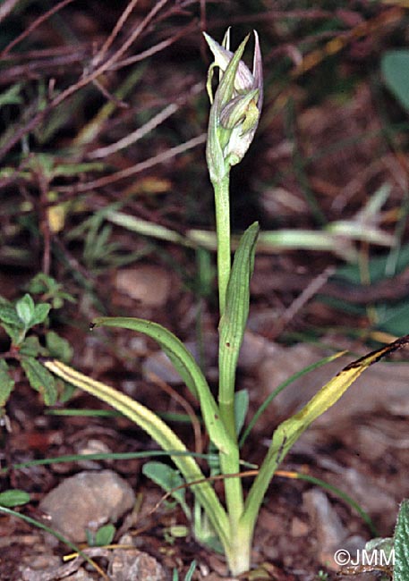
Q: Find the distance between the flower bud located at (233, 106) and the camera. Answer in cm.
A: 42.9cm
Q: Find the distance between the orchid plant located at (231, 327) and the camera. Answer in cm.
A: 45.3cm
Q: Find the distance between the green leaf located at (234, 317) and the camera. Answer in cm.
A: 45.0cm
Q: Find the distance between the green stem located at (226, 378) and the camera. Answer in cm.
A: 46.4cm
